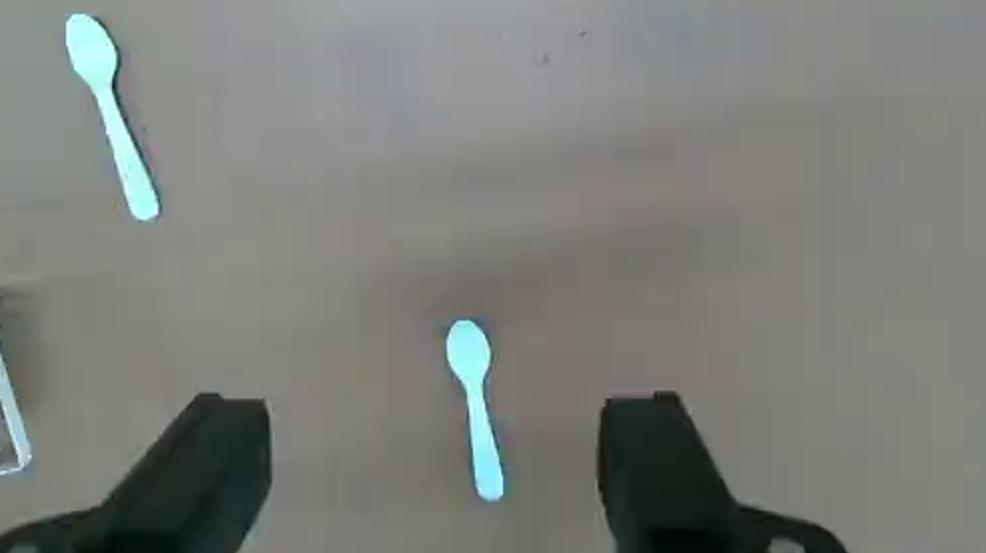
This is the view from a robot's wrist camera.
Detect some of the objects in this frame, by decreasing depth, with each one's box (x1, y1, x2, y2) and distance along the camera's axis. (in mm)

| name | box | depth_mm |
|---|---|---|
| light blue spoon | [447, 319, 505, 501] | 609 |
| light blue spoon | [66, 14, 160, 220] | 567 |

